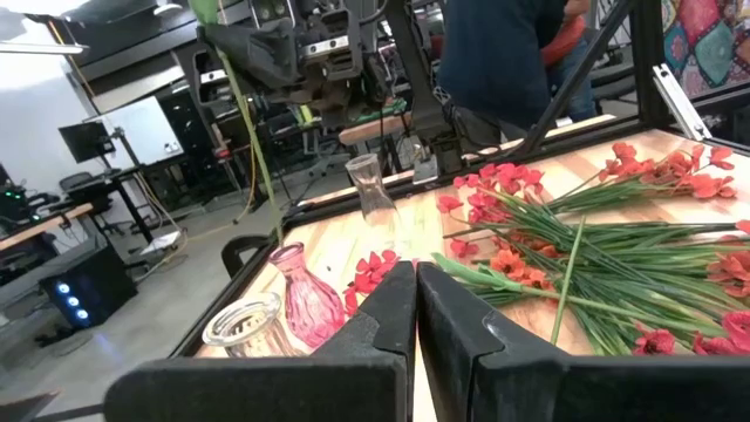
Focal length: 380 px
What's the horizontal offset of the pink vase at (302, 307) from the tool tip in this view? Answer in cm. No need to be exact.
From here, 9 centimetres left.
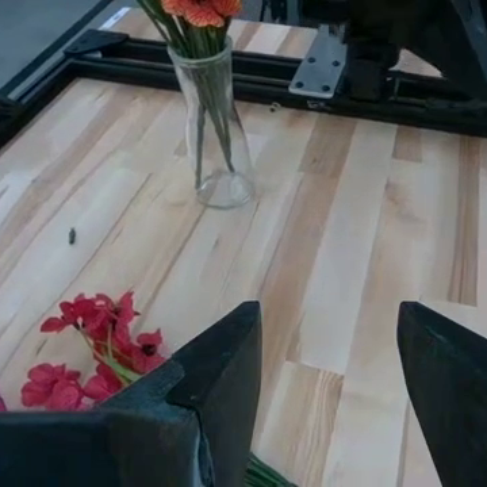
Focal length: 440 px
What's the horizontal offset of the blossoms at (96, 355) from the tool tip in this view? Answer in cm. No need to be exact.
From here, 14 centimetres left.
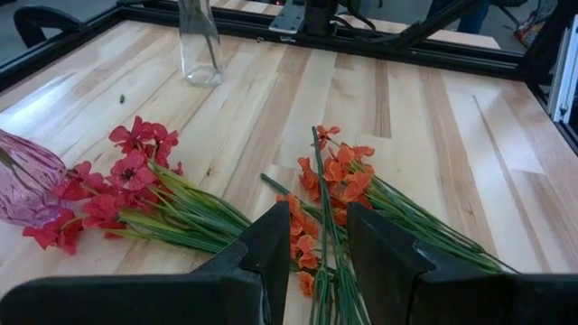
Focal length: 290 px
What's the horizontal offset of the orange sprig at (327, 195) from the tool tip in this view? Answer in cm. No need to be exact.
From here, 2 centimetres right.
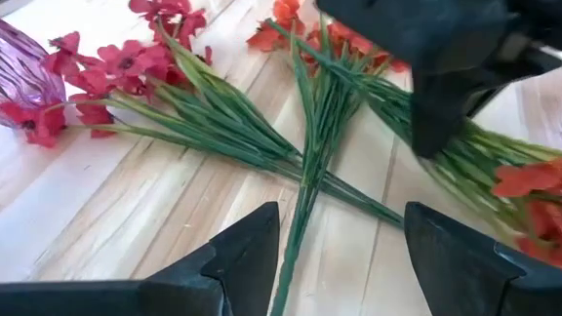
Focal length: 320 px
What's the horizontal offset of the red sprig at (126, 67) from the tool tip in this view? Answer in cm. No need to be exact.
From here, 14 centimetres left.
